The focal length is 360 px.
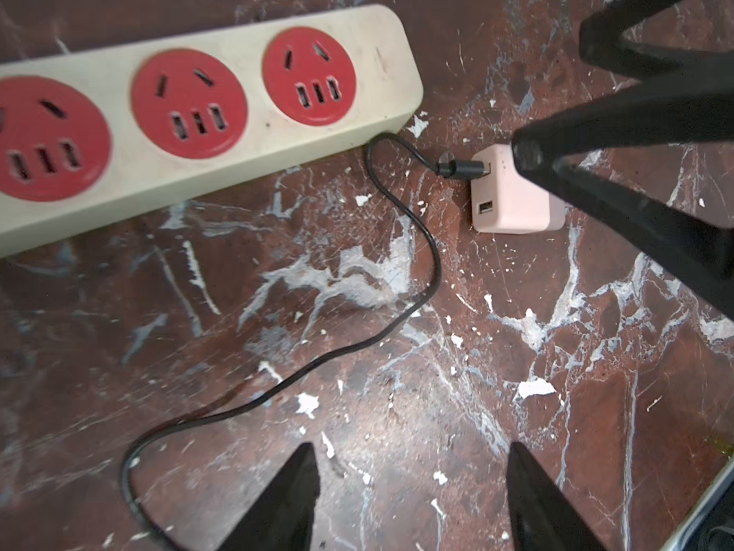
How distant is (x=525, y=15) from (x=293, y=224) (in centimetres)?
18.9

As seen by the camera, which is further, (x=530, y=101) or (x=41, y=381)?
(x=530, y=101)

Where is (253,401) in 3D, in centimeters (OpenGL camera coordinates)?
(-4.9, -5.2, -16.8)

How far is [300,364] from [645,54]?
185 millimetres

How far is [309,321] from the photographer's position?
0.174 metres

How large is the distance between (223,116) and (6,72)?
6.0 cm

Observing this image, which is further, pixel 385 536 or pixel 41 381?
pixel 385 536

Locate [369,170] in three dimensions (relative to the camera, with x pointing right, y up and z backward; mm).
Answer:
(2, 50, -180)

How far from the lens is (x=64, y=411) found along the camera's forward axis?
152mm

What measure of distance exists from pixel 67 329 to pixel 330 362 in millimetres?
101

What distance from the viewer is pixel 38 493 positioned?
0.150 meters

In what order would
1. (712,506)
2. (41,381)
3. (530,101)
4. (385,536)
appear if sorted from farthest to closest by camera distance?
(712,506) → (530,101) → (385,536) → (41,381)

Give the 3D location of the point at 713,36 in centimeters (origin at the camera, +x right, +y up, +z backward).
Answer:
(28.7, 18.5, -25.5)

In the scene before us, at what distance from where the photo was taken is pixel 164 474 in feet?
0.526

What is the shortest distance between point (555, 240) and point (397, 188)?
0.108 metres

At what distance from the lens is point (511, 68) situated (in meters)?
0.204

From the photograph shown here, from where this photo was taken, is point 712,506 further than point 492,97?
Yes

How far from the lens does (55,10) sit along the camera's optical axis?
0.491 feet

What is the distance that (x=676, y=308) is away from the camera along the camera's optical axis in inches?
9.48

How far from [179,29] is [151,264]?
9.5 centimetres

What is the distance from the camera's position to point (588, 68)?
0.722 ft

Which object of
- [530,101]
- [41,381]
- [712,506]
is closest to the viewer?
[41,381]

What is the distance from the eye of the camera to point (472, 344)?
7.75 inches
